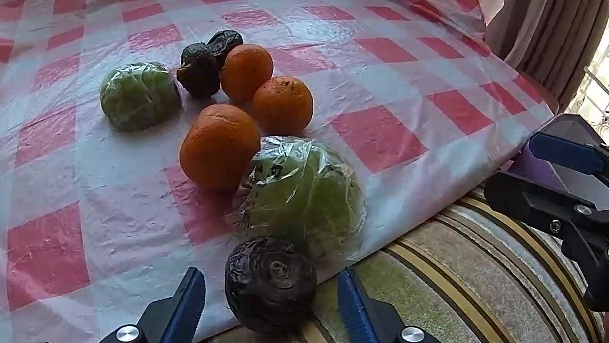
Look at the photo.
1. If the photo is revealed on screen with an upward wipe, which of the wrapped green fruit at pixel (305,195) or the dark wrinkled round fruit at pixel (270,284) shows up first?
the dark wrinkled round fruit
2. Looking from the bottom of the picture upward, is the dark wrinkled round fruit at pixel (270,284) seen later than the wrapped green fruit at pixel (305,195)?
no
